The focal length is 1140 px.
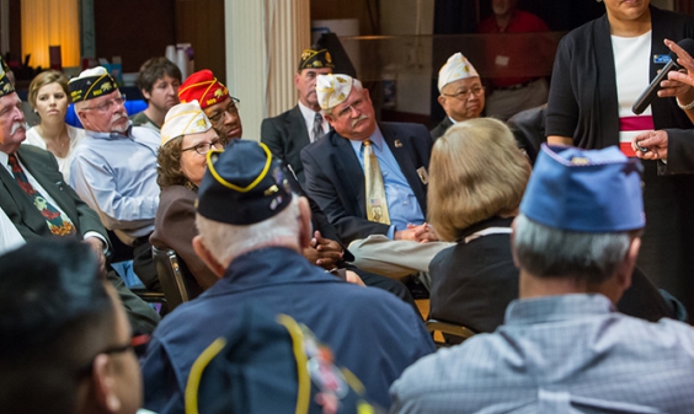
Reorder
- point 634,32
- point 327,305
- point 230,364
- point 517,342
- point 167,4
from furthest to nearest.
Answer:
point 167,4
point 634,32
point 327,305
point 517,342
point 230,364

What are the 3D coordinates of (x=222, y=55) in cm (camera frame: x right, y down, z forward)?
(-109, -132, 998)

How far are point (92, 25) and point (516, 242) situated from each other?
335 inches

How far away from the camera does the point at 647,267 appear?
353 cm

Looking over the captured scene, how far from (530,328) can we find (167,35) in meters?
8.42

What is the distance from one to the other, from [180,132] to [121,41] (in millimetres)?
5841

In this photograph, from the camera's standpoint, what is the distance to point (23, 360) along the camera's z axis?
1149mm

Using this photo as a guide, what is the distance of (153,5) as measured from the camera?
31.3 feet

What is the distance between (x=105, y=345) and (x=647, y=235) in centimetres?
261

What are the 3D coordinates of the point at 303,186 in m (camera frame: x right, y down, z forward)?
(-0.19, -0.09, 4.92)

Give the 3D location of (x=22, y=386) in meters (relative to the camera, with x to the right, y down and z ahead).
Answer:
(-0.32, 0.18, 1.15)

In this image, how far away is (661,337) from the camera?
1448 millimetres

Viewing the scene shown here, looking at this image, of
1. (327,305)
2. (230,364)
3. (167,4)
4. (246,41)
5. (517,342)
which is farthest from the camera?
(167,4)

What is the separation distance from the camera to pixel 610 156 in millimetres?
1531

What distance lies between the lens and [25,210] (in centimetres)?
418

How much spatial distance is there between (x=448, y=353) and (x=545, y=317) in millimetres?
138

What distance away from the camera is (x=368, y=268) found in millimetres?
3956

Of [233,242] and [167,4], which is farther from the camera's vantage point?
[167,4]

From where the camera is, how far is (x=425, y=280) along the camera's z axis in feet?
13.8

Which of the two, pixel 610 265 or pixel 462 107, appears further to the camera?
pixel 462 107

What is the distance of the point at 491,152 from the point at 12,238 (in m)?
2.14

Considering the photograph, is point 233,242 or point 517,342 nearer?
point 517,342

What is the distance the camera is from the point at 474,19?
31.3 ft
